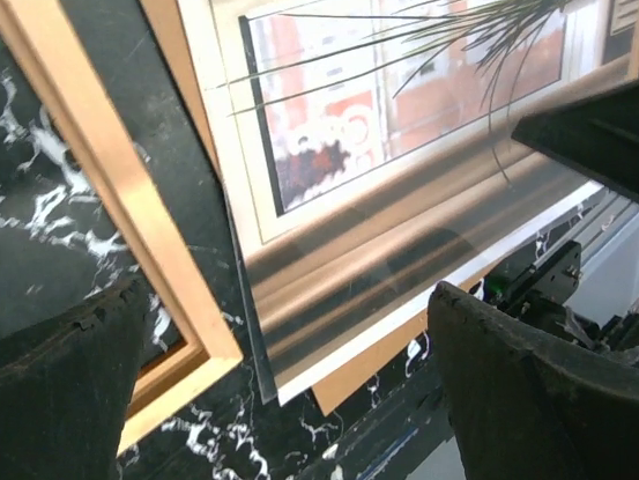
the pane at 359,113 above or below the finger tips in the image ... above
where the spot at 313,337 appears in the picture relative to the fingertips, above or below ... below
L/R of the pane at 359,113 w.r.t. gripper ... right
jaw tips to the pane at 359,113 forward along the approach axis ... 14.2 cm
